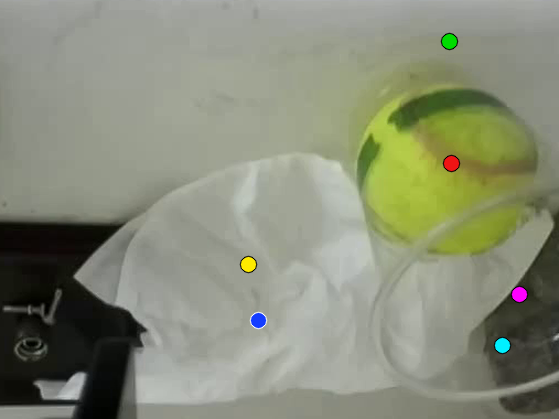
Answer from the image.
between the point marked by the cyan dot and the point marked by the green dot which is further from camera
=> The point marked by the cyan dot.
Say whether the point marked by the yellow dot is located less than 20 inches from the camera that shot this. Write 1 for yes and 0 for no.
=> 1
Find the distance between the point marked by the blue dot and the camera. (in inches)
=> About 14.3 inches.
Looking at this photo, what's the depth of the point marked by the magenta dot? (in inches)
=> About 15.9 inches.
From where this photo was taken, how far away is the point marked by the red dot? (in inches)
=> About 11.0 inches.
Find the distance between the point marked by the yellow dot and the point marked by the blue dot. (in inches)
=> About 1.1 inches.
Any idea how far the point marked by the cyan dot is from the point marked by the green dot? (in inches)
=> About 6.6 inches.
